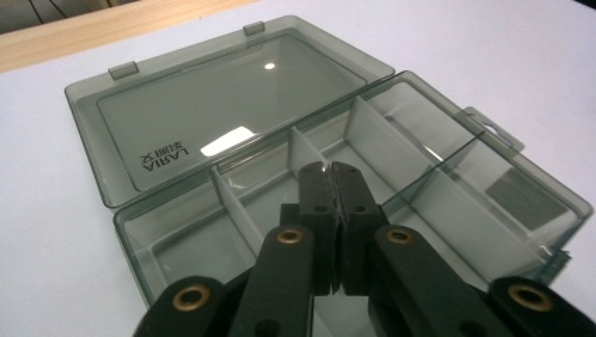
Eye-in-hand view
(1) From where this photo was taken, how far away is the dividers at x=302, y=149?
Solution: 17.1 centimeters.
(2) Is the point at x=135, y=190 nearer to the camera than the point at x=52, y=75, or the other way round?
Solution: The point at x=135, y=190.
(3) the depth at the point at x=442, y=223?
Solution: 17.7 centimeters.
